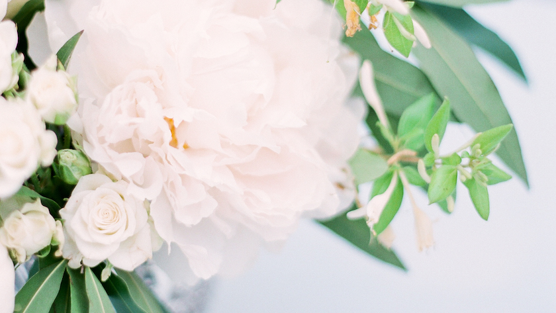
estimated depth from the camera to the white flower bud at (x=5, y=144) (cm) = 46.3
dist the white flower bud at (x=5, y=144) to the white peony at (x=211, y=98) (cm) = 10.0
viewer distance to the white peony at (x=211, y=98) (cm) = 52.4
